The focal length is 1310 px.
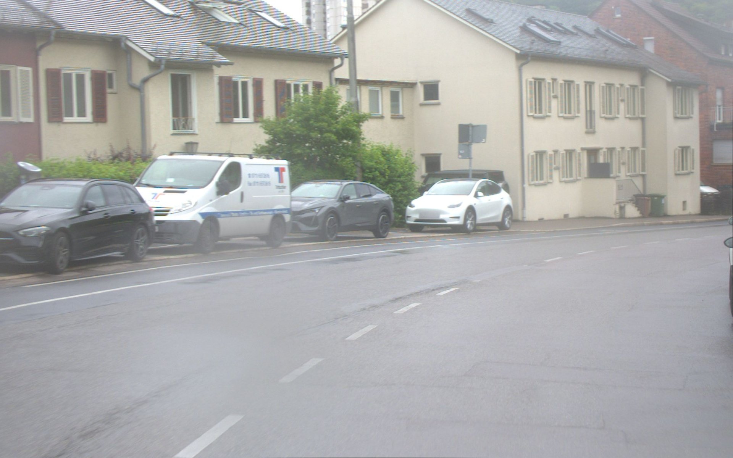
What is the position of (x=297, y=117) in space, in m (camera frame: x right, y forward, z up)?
(-1.91, 37.24, 3.02)

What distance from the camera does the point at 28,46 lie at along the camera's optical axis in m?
34.4

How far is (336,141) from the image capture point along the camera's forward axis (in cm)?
3672

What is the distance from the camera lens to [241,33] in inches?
1679

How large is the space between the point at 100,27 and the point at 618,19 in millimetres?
42878

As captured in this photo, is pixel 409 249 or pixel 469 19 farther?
pixel 469 19

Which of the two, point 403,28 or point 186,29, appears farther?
point 403,28

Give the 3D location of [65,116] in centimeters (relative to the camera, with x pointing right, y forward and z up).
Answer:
(-813, 3553, 291)

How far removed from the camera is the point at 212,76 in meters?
39.0

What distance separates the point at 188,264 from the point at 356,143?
15332mm

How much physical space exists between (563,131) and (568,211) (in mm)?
3240

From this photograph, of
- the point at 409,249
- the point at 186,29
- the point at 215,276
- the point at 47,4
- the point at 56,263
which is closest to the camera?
the point at 56,263

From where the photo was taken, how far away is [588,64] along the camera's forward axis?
54677mm

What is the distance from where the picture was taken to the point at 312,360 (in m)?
11.7

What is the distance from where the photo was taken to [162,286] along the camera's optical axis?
1948 cm

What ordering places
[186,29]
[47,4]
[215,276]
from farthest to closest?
[186,29] → [47,4] → [215,276]

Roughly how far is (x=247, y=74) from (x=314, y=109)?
6326 mm

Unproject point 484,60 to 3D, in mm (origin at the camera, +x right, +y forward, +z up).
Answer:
(4665, 50664, 6297)

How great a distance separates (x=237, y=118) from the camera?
137 feet

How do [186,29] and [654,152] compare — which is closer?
[186,29]

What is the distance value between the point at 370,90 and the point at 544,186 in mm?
7969

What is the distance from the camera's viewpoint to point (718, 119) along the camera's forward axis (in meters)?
70.5

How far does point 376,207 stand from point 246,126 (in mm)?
10601
